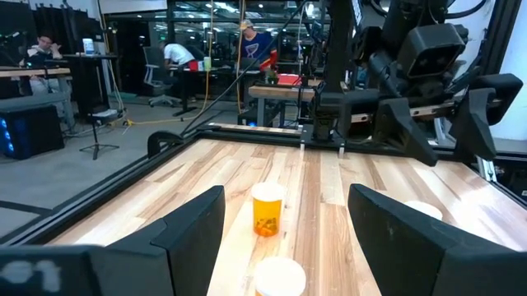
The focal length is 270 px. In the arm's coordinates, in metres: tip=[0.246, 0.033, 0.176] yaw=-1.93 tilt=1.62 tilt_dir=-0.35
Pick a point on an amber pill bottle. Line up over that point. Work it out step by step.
Amber pill bottle: pixel (267, 209)
Spot straight below the gripper: below the image
Error right in the image ~ -0.003 m
Error up in the image ~ 0.229 m
Image right, in the arm's axes = (cos(yaw), sin(yaw)) = (cos(-1.93), sin(-1.93)) = (-0.352, -0.936)
Image up, in the arm's axes = (-sin(yaw), cos(yaw)) = (0.936, -0.352)
Move = error right * image right + error up * image up = -0.003 * (-0.352, -0.936) + 0.229 * (0.936, -0.352) = (0.215, -0.078) m
New position = tip + move = (0.246, 0.033) + (0.215, -0.078) = (0.461, -0.045) m
Length of the move = sqrt(0.215**2 + (-0.078)**2) = 0.229 m
Lined up before moving (within 0.02 m)? 0.229 >= 0.02, so no
